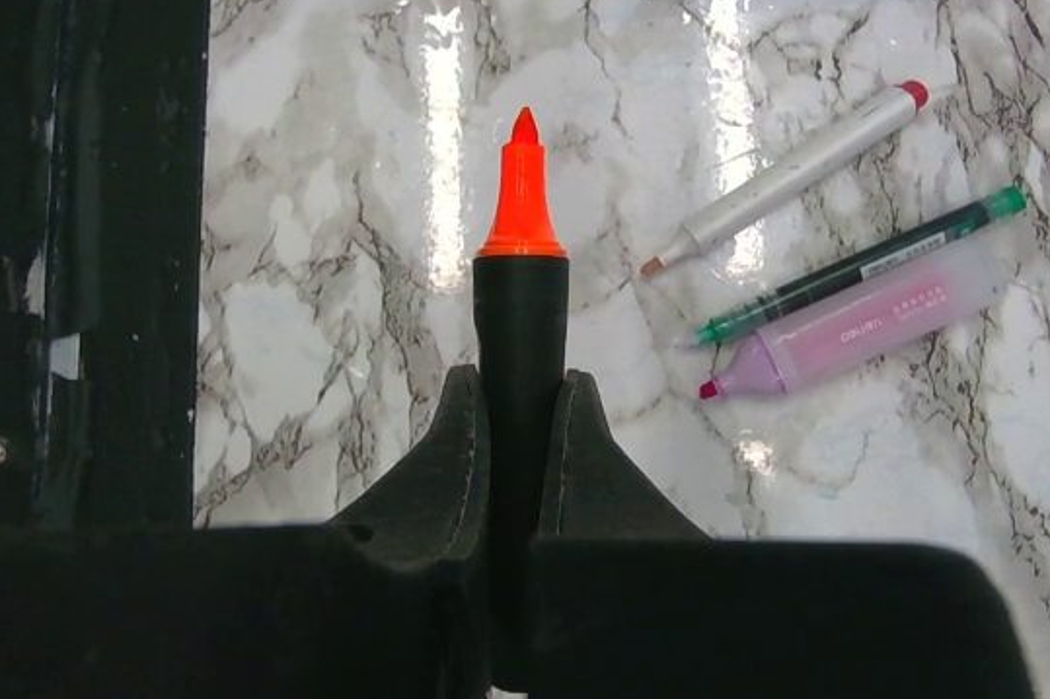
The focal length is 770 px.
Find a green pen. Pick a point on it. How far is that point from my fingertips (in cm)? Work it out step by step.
Where the fingertips would meet: at (533, 391), depth ~ 14.9 cm
Green pen: at (959, 222), depth ~ 24.8 cm
Ahead = object depth - fingertip depth = 24.8 - 14.9 = 9.9 cm
Right of the fingertips ~ 13.5 cm
Down from the fingertips ~ -4.2 cm
Distance = sqrt(ahead**2 + right**2 + down**2) = sqrt(9.9**2 + 13.5**2 + (-4.2)**2) = 17.3 cm
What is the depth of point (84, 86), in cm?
29.6
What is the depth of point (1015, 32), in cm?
26.1
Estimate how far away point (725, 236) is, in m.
0.26
